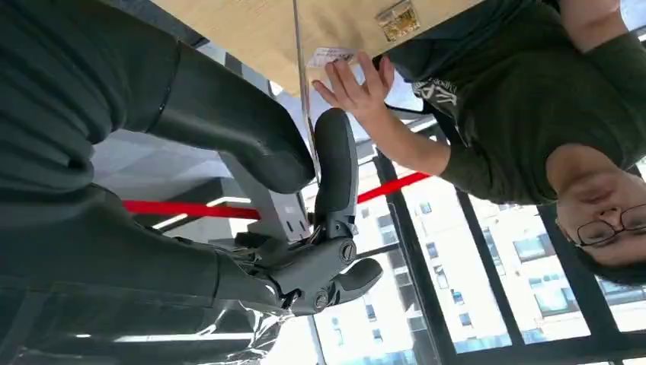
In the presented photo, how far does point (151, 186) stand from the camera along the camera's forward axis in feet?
10.371

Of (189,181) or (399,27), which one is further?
(189,181)

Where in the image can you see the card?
(302,91)

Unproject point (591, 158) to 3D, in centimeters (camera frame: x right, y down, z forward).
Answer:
(54.8, -5.4, 66.6)

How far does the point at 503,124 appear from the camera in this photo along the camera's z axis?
31.05 inches

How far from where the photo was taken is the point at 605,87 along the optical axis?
0.703m

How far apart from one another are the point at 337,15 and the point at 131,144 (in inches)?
87.45

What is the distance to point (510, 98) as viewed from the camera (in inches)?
30.75

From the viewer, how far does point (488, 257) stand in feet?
10.298

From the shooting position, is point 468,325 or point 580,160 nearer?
point 580,160

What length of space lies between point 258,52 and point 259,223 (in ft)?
2.895

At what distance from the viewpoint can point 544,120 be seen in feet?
2.421

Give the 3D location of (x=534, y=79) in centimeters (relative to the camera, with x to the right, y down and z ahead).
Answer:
(49.0, -24.5, 75.8)

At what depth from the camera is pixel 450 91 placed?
92.3cm

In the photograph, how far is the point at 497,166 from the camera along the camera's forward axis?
0.782m

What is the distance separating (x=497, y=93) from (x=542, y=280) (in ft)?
9.293

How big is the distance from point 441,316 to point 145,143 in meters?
3.036
